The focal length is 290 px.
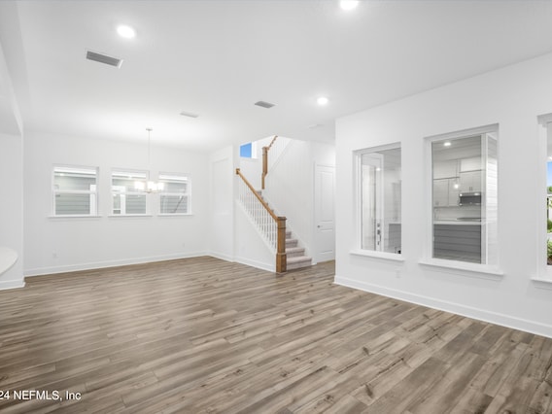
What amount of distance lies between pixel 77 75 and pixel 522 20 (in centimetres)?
470

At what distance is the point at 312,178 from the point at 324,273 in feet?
7.48

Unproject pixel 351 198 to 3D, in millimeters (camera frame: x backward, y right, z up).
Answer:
(-4880, 1290, 142)

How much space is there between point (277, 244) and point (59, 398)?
4.37 metres

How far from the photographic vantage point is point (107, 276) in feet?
19.4

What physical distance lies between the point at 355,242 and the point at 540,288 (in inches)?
95.3

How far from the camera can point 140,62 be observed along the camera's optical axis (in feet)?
10.7

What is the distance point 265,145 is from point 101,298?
19.3 ft

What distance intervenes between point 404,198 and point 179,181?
20.2 feet

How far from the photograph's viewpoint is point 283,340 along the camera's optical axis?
9.54ft

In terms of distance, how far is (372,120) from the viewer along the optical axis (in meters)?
4.55

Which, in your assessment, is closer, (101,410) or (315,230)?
(101,410)

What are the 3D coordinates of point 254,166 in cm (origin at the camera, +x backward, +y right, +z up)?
(-876, -65, 122)

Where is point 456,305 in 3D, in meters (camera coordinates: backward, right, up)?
(-3.55, 2.27, -1.24)

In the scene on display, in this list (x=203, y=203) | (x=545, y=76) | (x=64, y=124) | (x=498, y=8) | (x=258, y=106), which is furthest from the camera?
(x=203, y=203)

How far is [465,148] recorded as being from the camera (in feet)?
12.1

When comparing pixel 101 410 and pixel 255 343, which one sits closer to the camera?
pixel 101 410

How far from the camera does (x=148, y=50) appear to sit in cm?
301

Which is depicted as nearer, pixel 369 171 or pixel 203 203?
pixel 369 171

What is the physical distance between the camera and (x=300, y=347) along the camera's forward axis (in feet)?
9.04

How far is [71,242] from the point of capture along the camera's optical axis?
6.47 metres

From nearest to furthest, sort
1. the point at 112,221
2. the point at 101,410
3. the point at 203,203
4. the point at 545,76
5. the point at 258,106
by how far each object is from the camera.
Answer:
the point at 101,410
the point at 545,76
the point at 258,106
the point at 112,221
the point at 203,203

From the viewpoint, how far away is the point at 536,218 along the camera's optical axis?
3.01m
